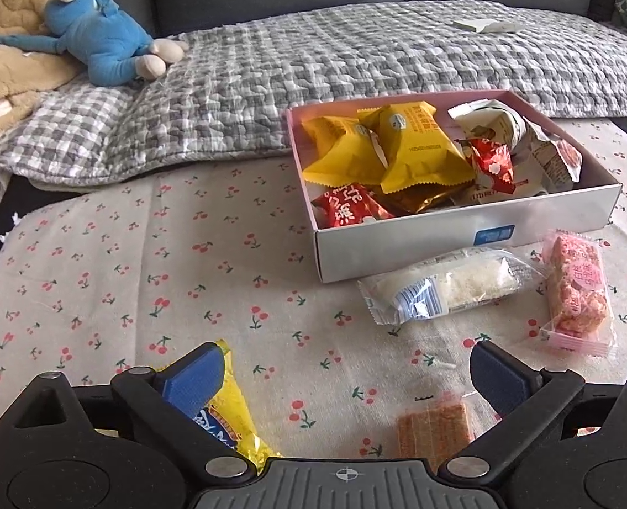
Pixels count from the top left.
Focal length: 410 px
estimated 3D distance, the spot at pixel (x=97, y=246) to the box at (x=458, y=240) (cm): 30.8
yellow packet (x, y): (x=232, y=413)
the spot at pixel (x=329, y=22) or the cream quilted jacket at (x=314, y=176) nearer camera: Cream quilted jacket not found
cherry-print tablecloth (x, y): (x=127, y=264)
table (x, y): (x=99, y=264)
